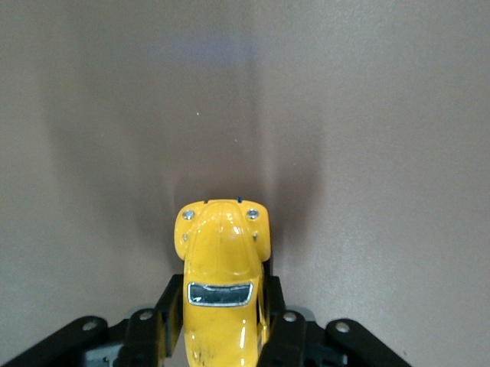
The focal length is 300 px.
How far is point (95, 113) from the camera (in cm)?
15.1
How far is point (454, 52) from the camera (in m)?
0.13
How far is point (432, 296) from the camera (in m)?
0.15
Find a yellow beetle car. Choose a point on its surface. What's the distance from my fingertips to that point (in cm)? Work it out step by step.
Where the fingertips would meet: at (227, 292), depth ~ 16.4 cm
Yellow beetle car: at (222, 236), depth ~ 13.4 cm
Ahead = object depth - fingertip depth = 13.4 - 16.4 = -3.0 cm
Right of the fingertips ~ 0.0 cm
Down from the fingertips ~ -3.6 cm
Distance = sqrt(ahead**2 + right**2 + down**2) = sqrt((-3.0)**2 + 0.0**2 + (-3.6)**2) = 4.7 cm
